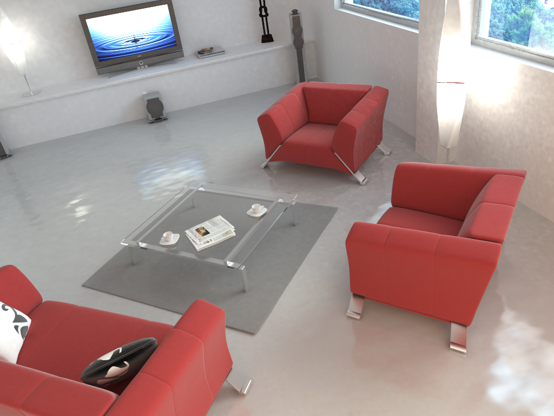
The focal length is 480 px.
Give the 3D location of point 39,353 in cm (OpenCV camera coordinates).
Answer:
(-146, 90, 295)

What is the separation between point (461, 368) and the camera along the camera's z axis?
9.59 feet

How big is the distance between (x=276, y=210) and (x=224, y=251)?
2.15ft

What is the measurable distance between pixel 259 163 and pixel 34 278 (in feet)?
8.66

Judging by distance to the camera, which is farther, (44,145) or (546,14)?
(44,145)

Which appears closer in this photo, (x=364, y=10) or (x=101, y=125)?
(x=364, y=10)

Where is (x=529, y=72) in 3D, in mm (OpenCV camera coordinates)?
(2005, -1070, 3803)

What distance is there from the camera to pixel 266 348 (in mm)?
3250

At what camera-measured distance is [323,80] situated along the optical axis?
25.9 feet

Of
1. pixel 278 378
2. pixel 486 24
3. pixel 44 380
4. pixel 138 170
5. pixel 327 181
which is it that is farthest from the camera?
pixel 138 170

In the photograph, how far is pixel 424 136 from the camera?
513cm

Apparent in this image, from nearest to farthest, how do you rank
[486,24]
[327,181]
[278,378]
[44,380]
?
[44,380] → [278,378] → [486,24] → [327,181]

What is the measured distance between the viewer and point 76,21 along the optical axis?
714cm

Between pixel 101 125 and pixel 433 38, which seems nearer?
pixel 433 38

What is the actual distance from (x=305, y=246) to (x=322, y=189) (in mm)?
965

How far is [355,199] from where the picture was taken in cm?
470

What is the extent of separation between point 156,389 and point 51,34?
6.58 metres

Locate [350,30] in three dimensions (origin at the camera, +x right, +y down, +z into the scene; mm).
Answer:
(996, -2414, 6516)

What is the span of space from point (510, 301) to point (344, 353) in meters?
1.23

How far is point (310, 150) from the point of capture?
4.99m

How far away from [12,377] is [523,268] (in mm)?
3394

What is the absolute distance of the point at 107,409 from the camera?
7.01ft

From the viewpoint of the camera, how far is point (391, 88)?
19.3 feet
